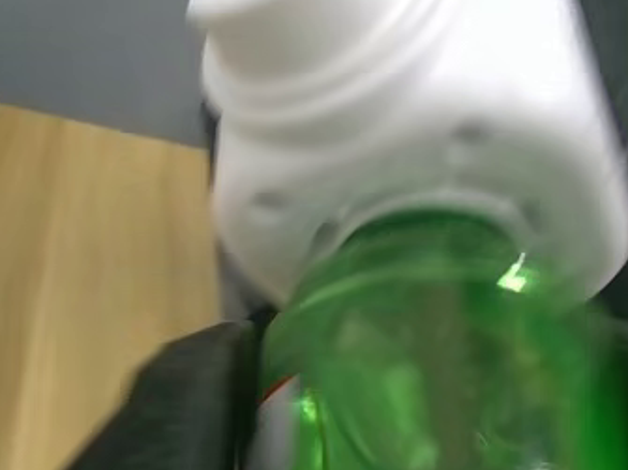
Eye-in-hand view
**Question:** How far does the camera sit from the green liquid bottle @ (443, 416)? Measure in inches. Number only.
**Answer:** 2.8

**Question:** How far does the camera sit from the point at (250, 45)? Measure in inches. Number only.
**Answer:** 3.4

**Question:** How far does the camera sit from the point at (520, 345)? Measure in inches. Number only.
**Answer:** 3.0

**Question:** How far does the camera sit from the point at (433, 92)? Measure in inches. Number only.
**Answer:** 3.2

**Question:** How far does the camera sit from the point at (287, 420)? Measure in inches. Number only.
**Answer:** 3.1

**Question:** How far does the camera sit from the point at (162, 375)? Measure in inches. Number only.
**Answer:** 3.1

